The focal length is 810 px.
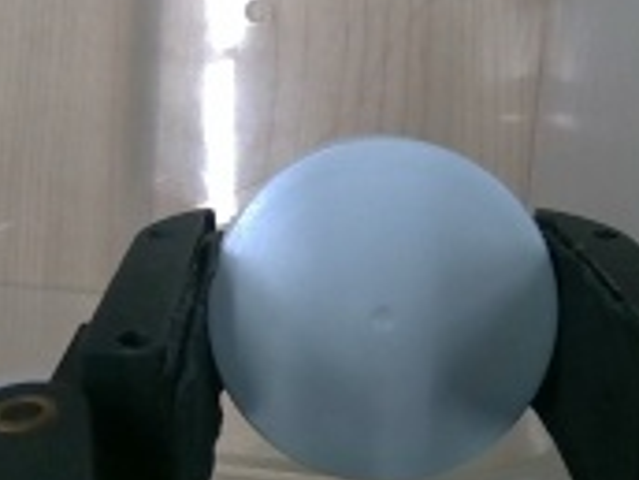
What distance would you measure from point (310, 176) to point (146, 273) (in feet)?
0.070

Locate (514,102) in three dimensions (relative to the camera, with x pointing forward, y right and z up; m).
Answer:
(0.193, 0.046, 0.033)

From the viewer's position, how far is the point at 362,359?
90mm

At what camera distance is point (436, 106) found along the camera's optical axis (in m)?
0.194

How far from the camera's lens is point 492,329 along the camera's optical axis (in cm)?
9.1

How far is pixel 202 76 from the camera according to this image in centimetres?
19.5

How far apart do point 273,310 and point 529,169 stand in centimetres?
12.1

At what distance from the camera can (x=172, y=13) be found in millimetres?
193

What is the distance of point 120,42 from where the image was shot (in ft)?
0.637

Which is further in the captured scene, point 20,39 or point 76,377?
point 20,39

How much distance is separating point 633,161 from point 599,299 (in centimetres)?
12.2

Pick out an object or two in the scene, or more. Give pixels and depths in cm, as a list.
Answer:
- pale ball [380,310]: 9.0 cm

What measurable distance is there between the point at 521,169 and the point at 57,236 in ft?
0.381

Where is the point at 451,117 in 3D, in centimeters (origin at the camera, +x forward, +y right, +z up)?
(19.4, 3.1, 2.9)

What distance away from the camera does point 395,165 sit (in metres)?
0.092

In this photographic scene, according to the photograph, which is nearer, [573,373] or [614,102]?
[573,373]

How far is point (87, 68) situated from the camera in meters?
0.195

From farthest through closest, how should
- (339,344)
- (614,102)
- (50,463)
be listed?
1. (614,102)
2. (339,344)
3. (50,463)
